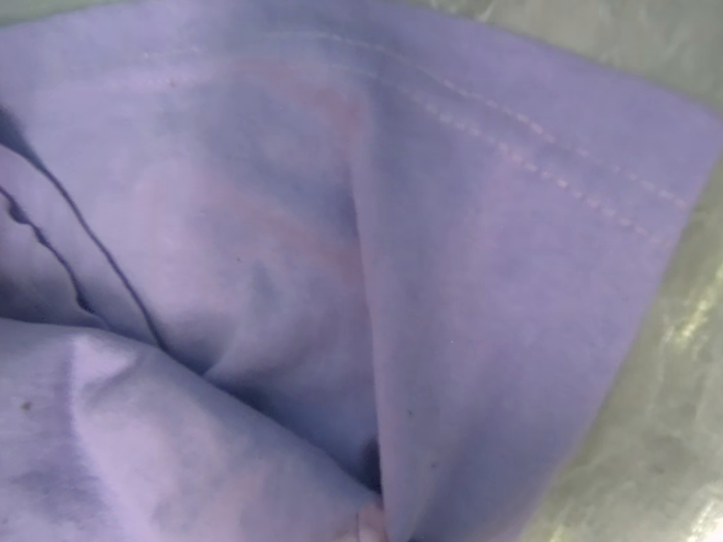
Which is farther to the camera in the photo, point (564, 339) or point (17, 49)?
point (17, 49)

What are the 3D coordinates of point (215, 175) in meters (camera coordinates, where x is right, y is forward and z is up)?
(-0.034, 0.120, 0.021)

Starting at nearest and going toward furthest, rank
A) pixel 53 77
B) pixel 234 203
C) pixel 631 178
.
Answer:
1. pixel 631 178
2. pixel 234 203
3. pixel 53 77

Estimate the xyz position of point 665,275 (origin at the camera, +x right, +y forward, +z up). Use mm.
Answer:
(57, 86, -1)

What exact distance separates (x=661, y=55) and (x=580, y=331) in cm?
4.9

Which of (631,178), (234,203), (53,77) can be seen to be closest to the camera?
(631,178)

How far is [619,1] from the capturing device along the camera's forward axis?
3.34 inches

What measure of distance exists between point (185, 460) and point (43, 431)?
40 millimetres

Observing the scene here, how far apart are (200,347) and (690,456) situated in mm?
113

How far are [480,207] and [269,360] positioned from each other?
0.060 m

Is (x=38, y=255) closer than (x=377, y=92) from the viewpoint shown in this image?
No

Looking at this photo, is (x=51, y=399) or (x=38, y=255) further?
(x=38, y=255)

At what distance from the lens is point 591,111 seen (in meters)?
0.088

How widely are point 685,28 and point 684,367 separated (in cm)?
5.7

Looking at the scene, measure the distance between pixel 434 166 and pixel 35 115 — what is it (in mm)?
116

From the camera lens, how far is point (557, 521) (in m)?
0.099

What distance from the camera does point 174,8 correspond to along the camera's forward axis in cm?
12.4

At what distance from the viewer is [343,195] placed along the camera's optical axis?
0.108 meters

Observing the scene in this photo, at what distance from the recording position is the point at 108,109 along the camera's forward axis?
133 mm

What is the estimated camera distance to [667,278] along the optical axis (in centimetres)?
8.5

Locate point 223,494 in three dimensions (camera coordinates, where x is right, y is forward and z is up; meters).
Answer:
(-0.031, 0.109, -0.048)

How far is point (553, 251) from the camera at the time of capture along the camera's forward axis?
0.304ft

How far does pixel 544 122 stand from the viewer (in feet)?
0.300
